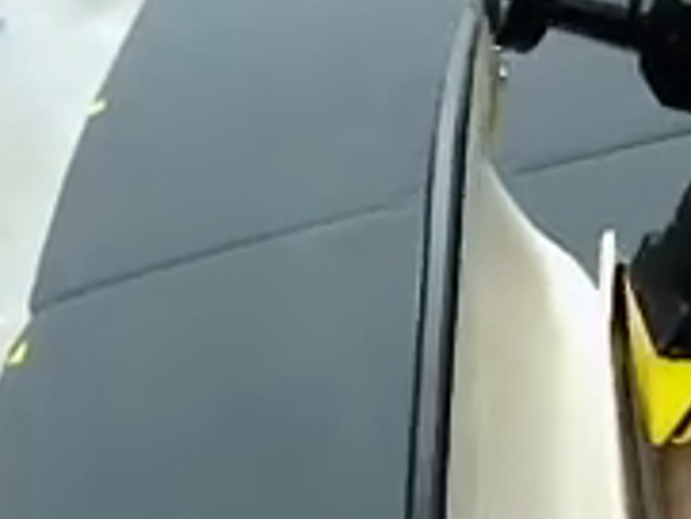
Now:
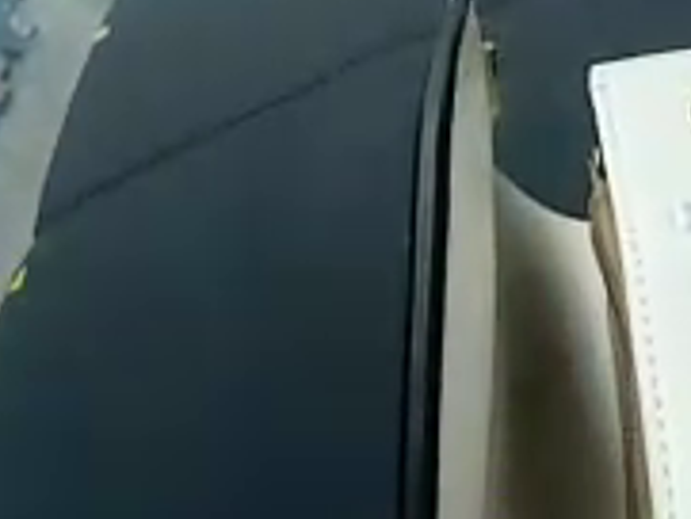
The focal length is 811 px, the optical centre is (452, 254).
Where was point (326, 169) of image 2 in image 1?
[307, 306]
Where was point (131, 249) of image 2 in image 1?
[128, 343]
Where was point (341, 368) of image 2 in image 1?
[314, 489]
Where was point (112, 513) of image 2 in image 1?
out of view
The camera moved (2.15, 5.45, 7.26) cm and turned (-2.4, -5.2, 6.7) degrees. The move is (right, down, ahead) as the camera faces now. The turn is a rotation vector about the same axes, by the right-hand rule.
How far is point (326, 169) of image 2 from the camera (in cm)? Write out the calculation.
Match in image 1: (307, 306)
Lens distortion: small
With the camera's turn undone = (307, 306) rotated by (2.4, 5.2, -6.7) degrees = (387, 284)
Shift in y = 284 - 169 = 115 px
Pixels from centre = 284 - 254 = 30 px
Depth = (focal length · move down - pixels from centre · move ahead) / shift = (811 · 5.45 - 30 · 7.26) / 115 = (4419.95 - 217.8) / 115 = 4202.15 / 115 = 36.5 cm
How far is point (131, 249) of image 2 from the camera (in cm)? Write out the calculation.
Match in image 1: (128, 343)
Lens distortion: too large to triangulate
Estimated depth ≈ 38.8 cm
